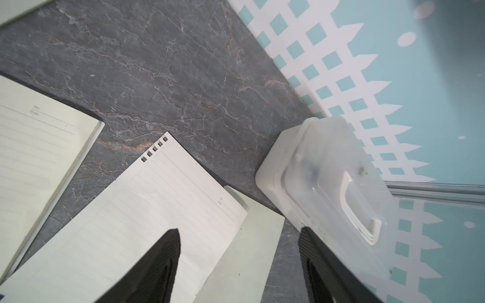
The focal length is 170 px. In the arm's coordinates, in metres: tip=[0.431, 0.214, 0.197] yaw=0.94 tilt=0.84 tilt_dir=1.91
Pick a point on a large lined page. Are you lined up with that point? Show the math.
Large lined page: at (164, 195)
Going straight down, the gripper lands at: (173, 206)
Error right in the picture ≈ -0.013 m
Error up in the picture ≈ 0.016 m
Picture right, in the arm's axes = (cos(yaw), sin(yaw)) = (cos(0.94), sin(0.94)) = (0.590, 0.808)
Picture up, in the arm's axes = (-sin(yaw), cos(yaw)) = (-0.808, 0.590)
Move = error right × picture right + error up × picture up = -0.013 × (0.590, 0.808) + 0.016 × (-0.808, 0.590) = (-0.021, -0.001) m
Target = tip + move = (0.431, 0.214) + (-0.021, -0.001) = (0.410, 0.213) m
Length of the move = √((-0.021)² + (-0.001)²) = 0.021 m
Lined up (within 0.02 m)? 0.021 ≥ 0.02, so no
